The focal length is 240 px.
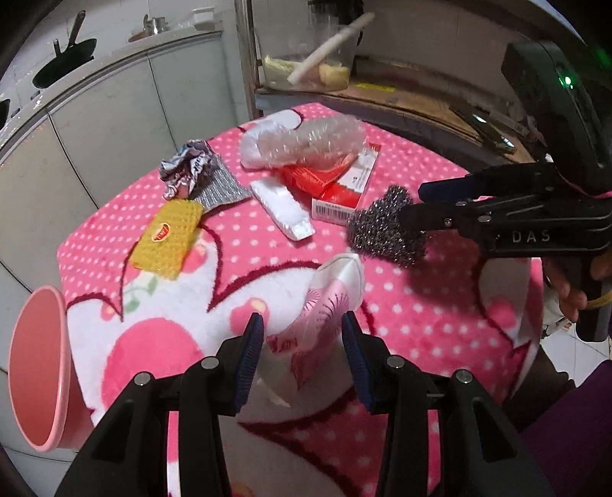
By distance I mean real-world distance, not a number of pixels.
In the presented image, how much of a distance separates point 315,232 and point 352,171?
3.00 inches

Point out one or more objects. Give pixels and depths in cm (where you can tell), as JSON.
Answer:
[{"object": "pink bin", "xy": [38, 379]}, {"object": "grey cloth", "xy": [222, 187], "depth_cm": 23.9}, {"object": "crushed pink-and-white paper cup", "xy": [329, 302], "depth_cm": 12.0}]

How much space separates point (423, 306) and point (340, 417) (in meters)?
0.10

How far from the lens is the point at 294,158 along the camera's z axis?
19.6cm

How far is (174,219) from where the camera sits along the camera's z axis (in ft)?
0.62

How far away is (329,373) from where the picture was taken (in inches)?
5.37

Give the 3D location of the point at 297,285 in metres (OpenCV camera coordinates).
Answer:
(-0.005, 0.019, 0.177)

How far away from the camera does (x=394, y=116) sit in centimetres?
35.8

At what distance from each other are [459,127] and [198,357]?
1.635ft

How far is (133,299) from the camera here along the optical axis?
16.8cm

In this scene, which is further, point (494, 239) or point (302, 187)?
point (302, 187)

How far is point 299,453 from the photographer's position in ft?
0.34

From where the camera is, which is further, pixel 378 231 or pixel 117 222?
pixel 117 222

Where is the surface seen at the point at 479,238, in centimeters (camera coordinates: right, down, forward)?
(8.6, -1.0, 9.3)

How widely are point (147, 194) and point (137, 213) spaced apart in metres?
0.03

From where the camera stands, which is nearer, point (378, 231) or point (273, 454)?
point (273, 454)

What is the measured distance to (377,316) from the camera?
15.8 centimetres

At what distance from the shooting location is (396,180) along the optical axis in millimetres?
254
